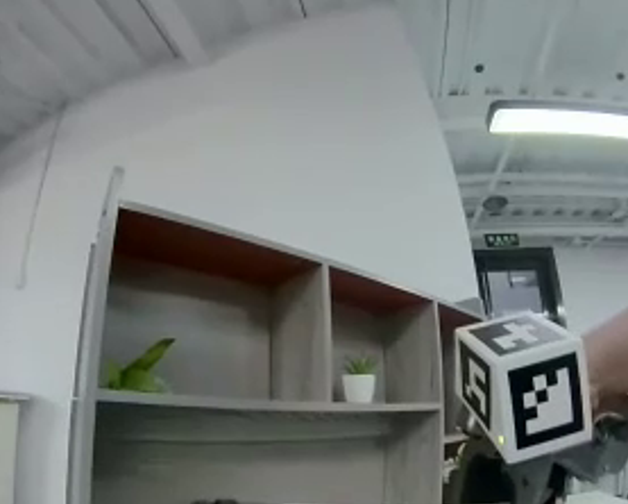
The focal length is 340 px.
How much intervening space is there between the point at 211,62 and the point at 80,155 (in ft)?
2.825

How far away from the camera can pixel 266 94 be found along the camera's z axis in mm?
1508

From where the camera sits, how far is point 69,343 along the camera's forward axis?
113.2 cm

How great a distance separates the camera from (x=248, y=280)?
22.53 inches

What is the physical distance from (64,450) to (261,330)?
111.2 cm

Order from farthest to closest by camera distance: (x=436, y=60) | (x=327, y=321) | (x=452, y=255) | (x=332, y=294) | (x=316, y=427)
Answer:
(x=436, y=60)
(x=452, y=255)
(x=332, y=294)
(x=316, y=427)
(x=327, y=321)

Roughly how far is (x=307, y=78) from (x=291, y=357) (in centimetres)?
134.6

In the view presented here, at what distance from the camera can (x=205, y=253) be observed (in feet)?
1.531

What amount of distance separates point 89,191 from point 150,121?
469mm

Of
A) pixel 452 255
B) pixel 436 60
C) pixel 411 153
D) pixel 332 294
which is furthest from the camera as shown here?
pixel 436 60

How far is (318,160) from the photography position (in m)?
1.306

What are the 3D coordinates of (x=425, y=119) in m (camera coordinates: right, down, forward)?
(0.418, -0.492, 1.324)

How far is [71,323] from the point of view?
1172mm

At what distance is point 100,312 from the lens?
292 mm

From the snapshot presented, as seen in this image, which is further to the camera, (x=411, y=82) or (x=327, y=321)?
(x=411, y=82)

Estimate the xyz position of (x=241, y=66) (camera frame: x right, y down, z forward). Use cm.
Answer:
(-30.4, -91.1, 162.8)

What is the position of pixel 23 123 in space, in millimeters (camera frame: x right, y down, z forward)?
(-1945, -1058, 1892)

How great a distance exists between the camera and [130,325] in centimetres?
42.2

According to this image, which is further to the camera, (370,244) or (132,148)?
(132,148)

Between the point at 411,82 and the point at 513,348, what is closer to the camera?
the point at 513,348

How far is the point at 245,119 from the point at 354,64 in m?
0.523

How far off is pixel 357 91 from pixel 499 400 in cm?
143.0

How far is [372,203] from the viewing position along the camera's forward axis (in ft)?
3.923
